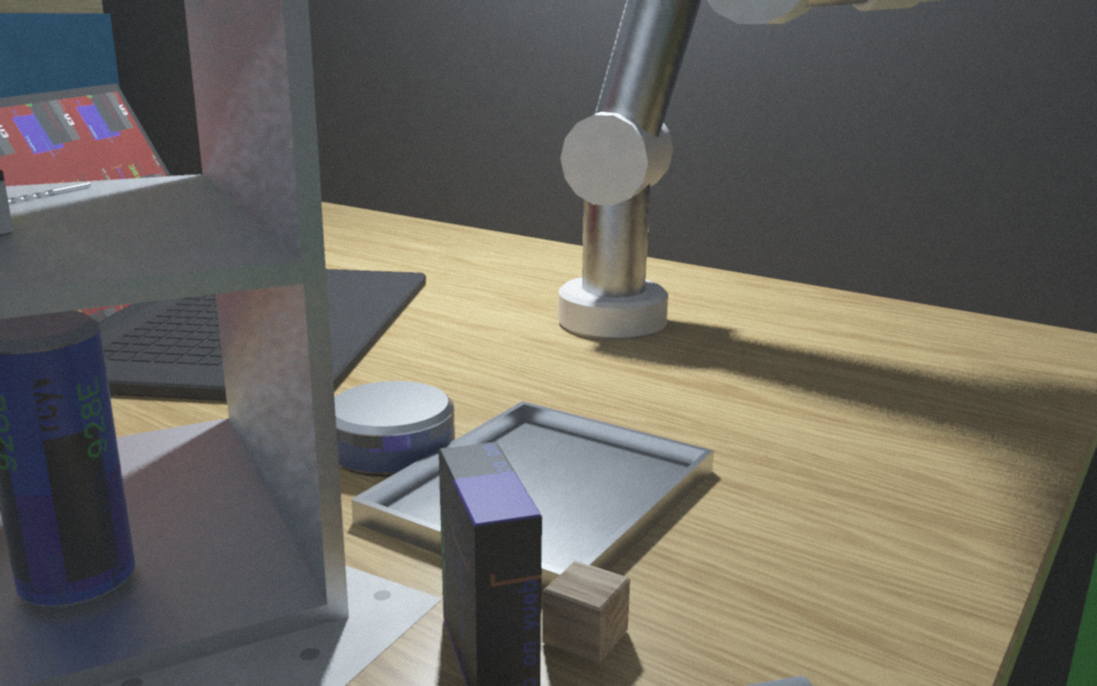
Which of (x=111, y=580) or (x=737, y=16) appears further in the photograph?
(x=737, y=16)

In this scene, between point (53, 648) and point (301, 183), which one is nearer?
point (301, 183)

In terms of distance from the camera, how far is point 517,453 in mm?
631

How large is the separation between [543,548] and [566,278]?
574 mm

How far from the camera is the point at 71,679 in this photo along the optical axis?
1.334 ft

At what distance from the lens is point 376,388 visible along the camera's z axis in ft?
2.133

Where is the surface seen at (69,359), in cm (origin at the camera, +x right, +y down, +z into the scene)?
(-20.9, 0.7, 41.6)

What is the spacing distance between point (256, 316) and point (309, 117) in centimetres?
16.0

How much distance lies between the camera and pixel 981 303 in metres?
0.949

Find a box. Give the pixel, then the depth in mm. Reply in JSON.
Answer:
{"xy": [490, 567], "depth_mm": 377}

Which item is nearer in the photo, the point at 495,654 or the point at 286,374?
the point at 495,654

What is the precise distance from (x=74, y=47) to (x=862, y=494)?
1.553 meters

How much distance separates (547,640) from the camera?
442 millimetres

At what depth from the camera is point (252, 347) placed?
1.761 ft

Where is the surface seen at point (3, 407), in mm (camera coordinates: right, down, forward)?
(-235, 28, 411)

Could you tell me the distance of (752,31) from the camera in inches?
39.78

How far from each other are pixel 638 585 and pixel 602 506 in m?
0.079

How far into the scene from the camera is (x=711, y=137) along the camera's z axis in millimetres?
1069
